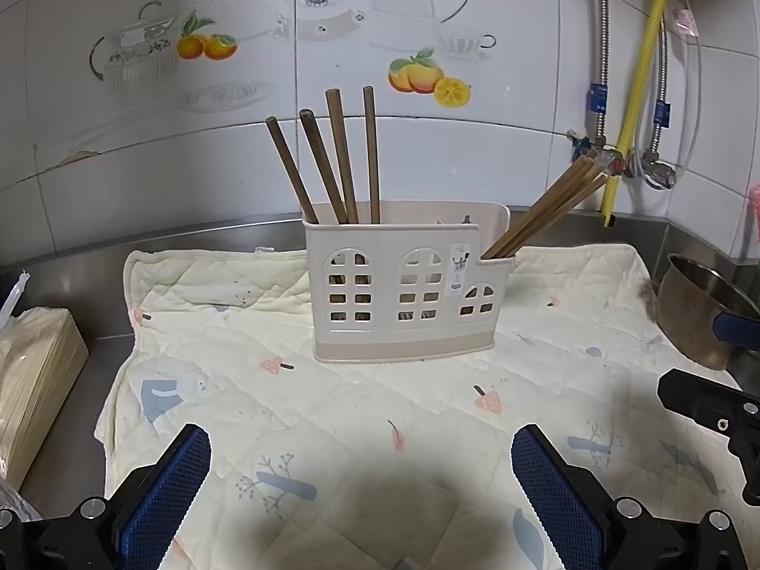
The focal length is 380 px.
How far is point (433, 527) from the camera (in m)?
0.226
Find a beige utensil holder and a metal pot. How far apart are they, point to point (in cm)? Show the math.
Beige utensil holder: pixel (406, 287), depth ~ 32.8 cm
Metal pot: pixel (684, 295), depth ~ 35.0 cm
Difference across the image ~ 37.7 cm
Depth difference = 35.0 - 32.8 = 2.2 cm
Straight-line distance = sqrt(difference across the image**2 + depth difference**2) = sqrt(37.7**2 + 2.2**2) = 37.8 cm
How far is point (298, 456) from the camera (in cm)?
27.7
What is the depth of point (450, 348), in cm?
37.7
